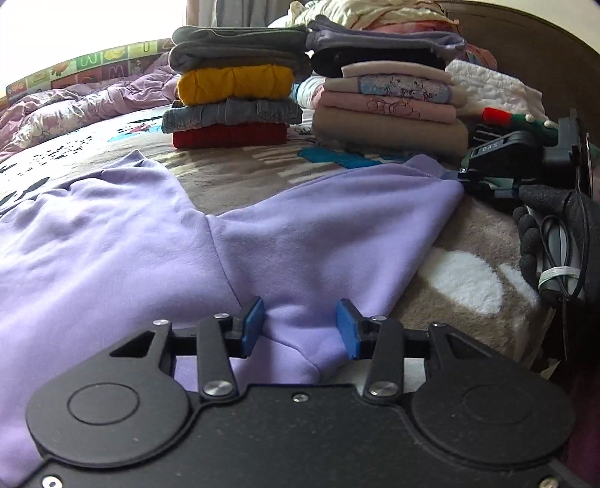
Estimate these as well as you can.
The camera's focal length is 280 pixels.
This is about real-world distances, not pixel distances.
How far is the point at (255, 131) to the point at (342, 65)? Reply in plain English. Between the point at (255, 131) and the point at (342, 65), the distance is 6.7 in.
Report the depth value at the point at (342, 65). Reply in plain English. The point at (342, 65) has a depth from the camera of 14.1 in.
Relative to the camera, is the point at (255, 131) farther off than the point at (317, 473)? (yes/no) yes
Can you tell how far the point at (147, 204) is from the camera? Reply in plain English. From the viewpoint of this photo, the point at (147, 204) is 9.1 in away.
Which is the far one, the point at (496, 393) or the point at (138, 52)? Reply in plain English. Of the two, the point at (496, 393) and the point at (138, 52), the farther is the point at (138, 52).
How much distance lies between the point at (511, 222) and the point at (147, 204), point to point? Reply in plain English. The 3D distance between the point at (511, 222) and the point at (147, 204) comes to 14.8 in.
